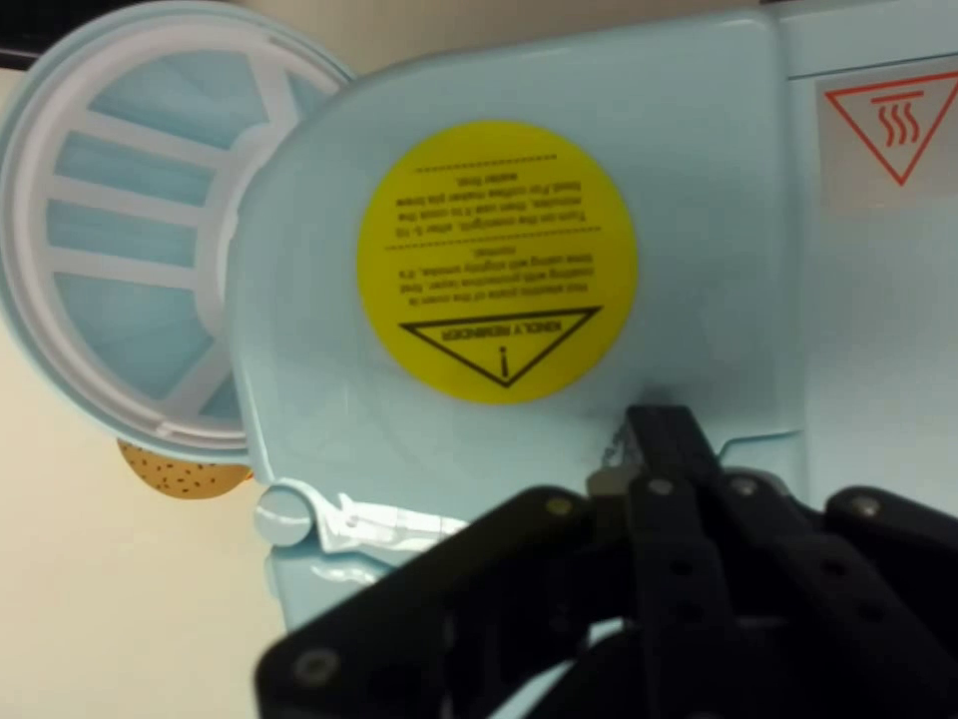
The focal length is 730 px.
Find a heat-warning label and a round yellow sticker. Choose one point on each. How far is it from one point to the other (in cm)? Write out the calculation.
Heat-warning label: at (898, 135), depth ≈ 16.6 cm
Round yellow sticker: at (497, 262), depth ≈ 16.7 cm
Offset in the image plane ≈ 9.5 cm
Depth offset = 16.7 − 16.6 = 0.1 cm
Distance = √(offset in the image plane² + depth offset²) = √(9.5² + 0.1²) = 9.5 cm
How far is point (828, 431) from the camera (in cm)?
17.8
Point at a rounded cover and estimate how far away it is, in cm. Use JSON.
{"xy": [697, 249], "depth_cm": 16.6}
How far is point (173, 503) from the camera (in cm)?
41.1
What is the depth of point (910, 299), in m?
0.173
